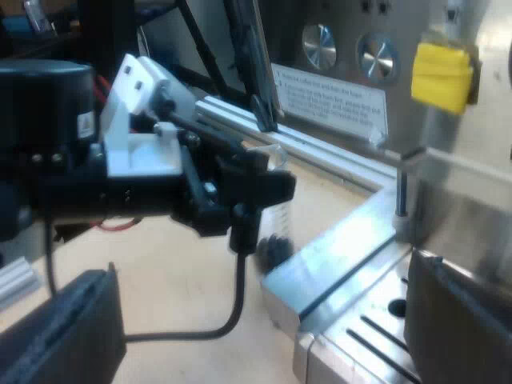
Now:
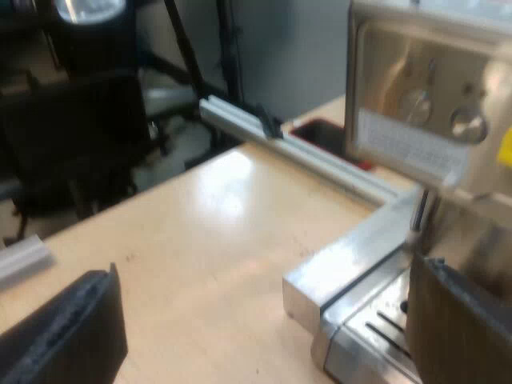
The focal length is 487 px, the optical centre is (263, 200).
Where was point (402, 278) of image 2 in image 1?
[391, 273]
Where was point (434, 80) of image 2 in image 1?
[329, 6]
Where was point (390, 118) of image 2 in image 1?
[299, 69]
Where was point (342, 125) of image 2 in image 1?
hidden
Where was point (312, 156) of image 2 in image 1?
[308, 146]
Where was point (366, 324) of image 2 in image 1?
[347, 331]
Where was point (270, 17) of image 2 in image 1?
hidden
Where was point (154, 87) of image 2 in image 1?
hidden
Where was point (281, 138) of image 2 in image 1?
[275, 130]
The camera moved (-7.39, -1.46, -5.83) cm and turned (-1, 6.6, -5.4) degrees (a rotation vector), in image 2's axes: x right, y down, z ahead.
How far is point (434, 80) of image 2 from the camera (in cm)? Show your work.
Same point in image 1: (329, 6)
Lens distortion: small
Without the rotation = (329, 6) rotated by (1, -6.6, 5.4) degrees = (291, 3)
Shift in x = 291 - 434 = -143 px
Pixels from centre = 291 - 263 = 28 px
Depth = (focal length * move right - pixels from centre * move ahead) / shift = (487 * (-7.39) - 28 * (-5.83)) / (-143) = (-3598.93 - (-163.24)) / (-143) = -3435.69 / (-143) = 24.0 cm
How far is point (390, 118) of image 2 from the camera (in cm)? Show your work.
Same point in image 1: (299, 69)
Lens distortion: small
Without the rotation = (299, 69) rotated by (1, -6.6, 5.4) degrees = (256, 62)
Shift in x = 256 - 390 = -134 px
Pixels from centre = 256 - 263 = -7 px
Depth = (focal length * move right - pixels from centre * move ahead) / shift = (487 * (-7.39) - (-7) * (-5.83)) / (-134) = (-3598.93 - 40.81) / (-134) = -3639.74 / (-134) = 27.2 cm
